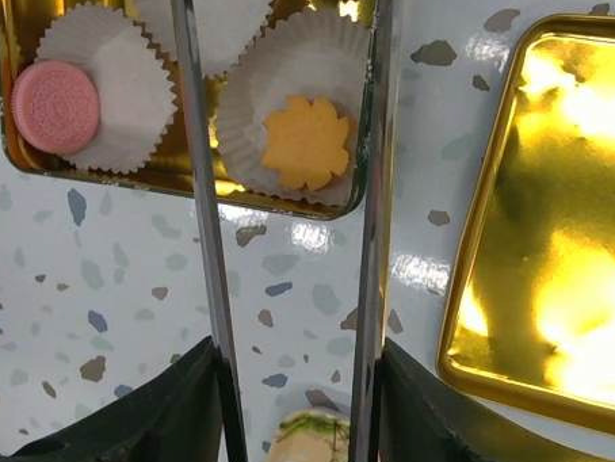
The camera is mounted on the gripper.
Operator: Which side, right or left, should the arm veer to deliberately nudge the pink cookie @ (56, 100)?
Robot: left
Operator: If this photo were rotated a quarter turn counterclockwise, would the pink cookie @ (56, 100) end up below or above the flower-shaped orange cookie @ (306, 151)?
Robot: below
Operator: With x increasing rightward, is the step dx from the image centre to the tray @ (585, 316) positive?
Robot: yes
